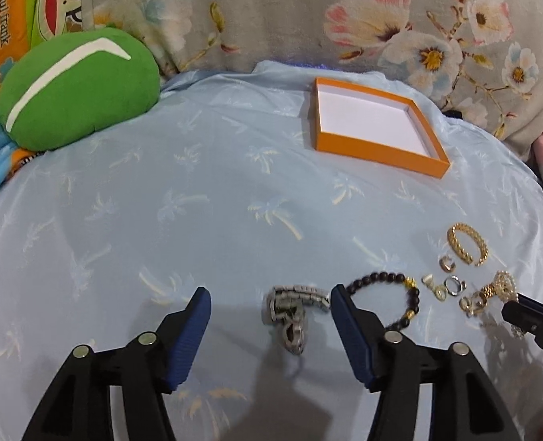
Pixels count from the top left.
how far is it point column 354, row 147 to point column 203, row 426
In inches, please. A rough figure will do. Around 13 inches, point to point.
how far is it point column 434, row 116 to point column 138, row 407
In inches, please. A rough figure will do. Around 23 inches, point to point.
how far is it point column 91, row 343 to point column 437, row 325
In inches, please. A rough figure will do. Around 10 inches, point to point.
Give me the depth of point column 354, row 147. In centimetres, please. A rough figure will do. Around 30 centimetres.
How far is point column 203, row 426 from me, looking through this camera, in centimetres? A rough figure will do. Approximately 9 centimetres.
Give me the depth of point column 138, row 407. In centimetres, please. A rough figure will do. Around 4 centimetres.
